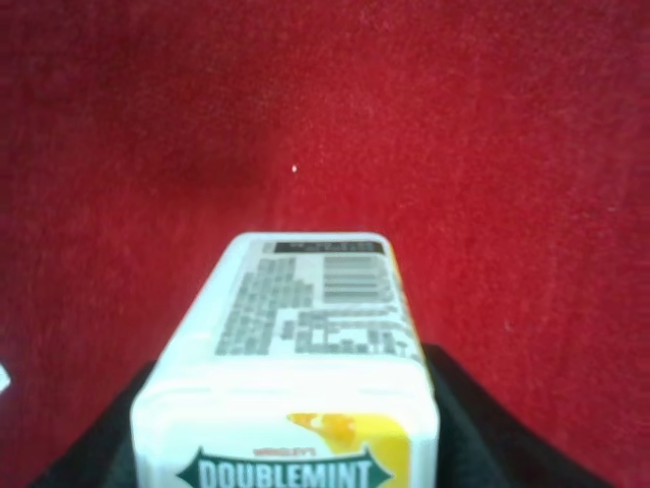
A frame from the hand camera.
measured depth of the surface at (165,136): 243 mm.
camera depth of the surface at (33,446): 270 mm.
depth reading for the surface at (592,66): 238 mm.
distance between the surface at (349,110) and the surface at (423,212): 50 mm.
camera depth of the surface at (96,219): 250 mm.
